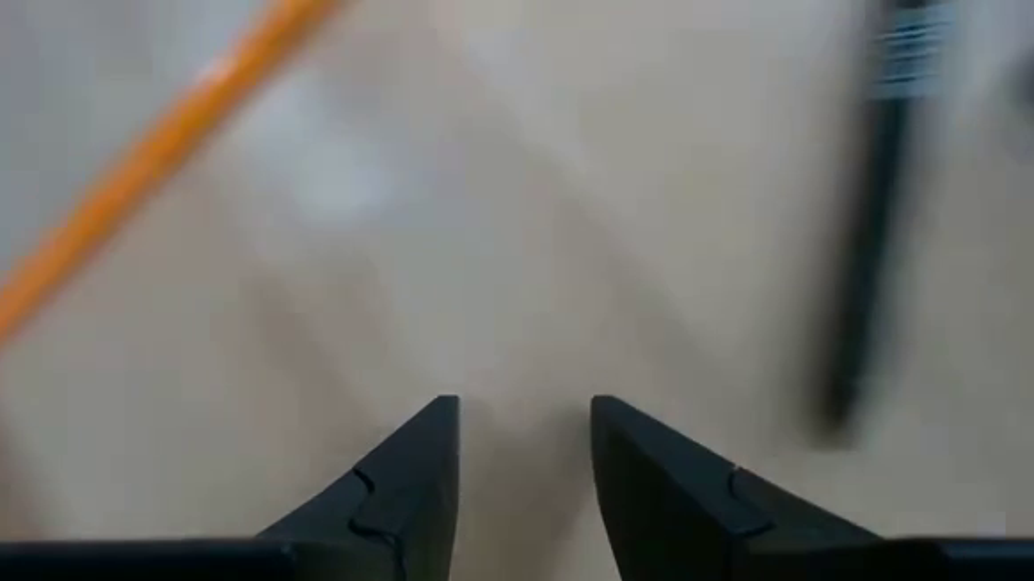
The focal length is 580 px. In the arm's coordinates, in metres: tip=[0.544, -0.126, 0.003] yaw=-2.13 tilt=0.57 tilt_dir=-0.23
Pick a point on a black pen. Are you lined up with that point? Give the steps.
Black pen: at (873, 231)
Spot straight below the gripper: (532, 417)
Gap right in the picture: about 0.063 m
Gap up in the picture: about 0.033 m
Picture right, in the arm's axes = (cos(yaw), sin(yaw)) = (cos(-2.13), sin(-2.13)) = (-0.531, -0.848)
Picture up, in the arm's axes = (-sin(yaw), cos(yaw)) = (0.848, -0.531)
Move = gap right * picture right + gap up * picture up = 0.063 * (-0.531, -0.848) + 0.033 * (0.848, -0.531) = (-0.005, -0.071) m
Target = tip + move = (0.544, -0.126) + (-0.005, -0.071) = (0.539, -0.197) m
Length of the move = sqrt((-0.005)^2 + (-0.071)^2) = 0.071 m
Lined up (within 0.02 m)? 0.071 >= 0.02, so no
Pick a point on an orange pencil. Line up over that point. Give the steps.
Orange pencil: at (112, 183)
Spot straight below the gripper: (532, 417)
Gap right in the picture: about -0.098 m
Gap up in the picture: about 0.052 m
Picture right, in the arm's axes = (cos(yaw), sin(yaw)) = (cos(-2.13), sin(-2.13)) = (-0.531, -0.848)
Picture up, in the arm's axes = (-sin(yaw), cos(yaw)) = (0.848, -0.531)
Move = gap right * picture right + gap up * picture up = -0.098 * (-0.531, -0.848) + 0.052 * (0.848, -0.531) = (0.096, 0.055) m
Target = tip + move = (0.544, -0.126) + (0.096, 0.055) = (0.640, -0.071) m
Length of the move = sqrt(0.096^2 + 0.055^2) = 0.111 m
Lined up already (within 0.02 m)? 0.111 >= 0.02, so no
